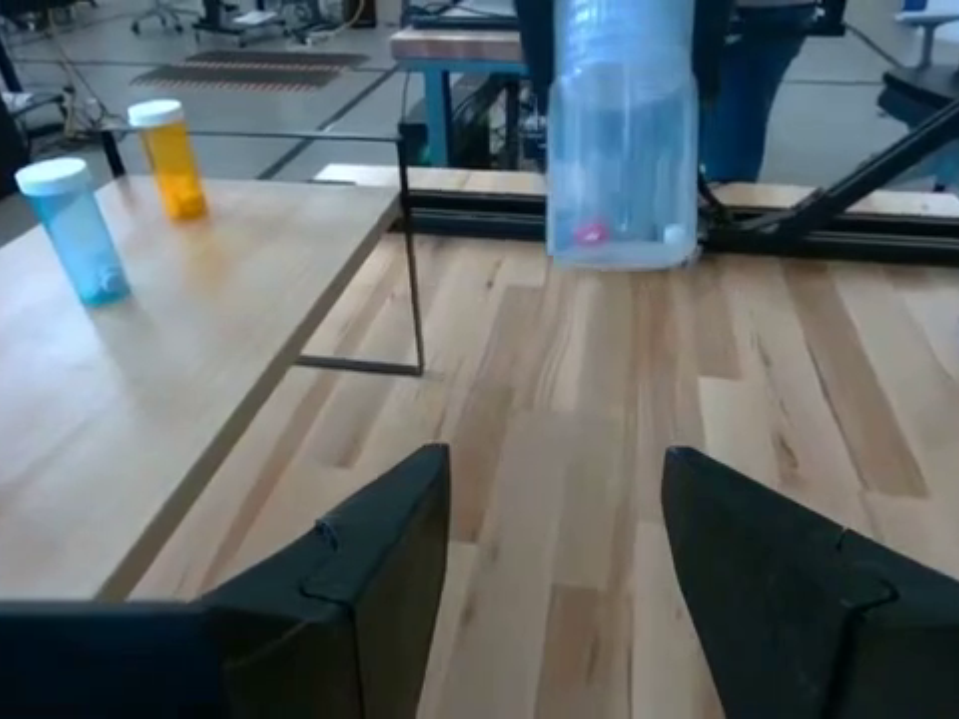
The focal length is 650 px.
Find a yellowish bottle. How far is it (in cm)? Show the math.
Position in the image: (156, 116)
Edges: (152, 100), (182, 218)
Span in pixels = sqrt((182 - 152)**2 + (218 - 100)**2) = 122 px
Actual span ~ 6.4 cm
Distance from the camera = focal length * actual span / span in pixels = 650 * 6.4 / 122 = 34.1 cm
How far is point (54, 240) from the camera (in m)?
0.285
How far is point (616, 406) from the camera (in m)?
0.461
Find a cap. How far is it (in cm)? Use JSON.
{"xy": [58, 176], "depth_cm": 27.0}
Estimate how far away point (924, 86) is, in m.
2.527
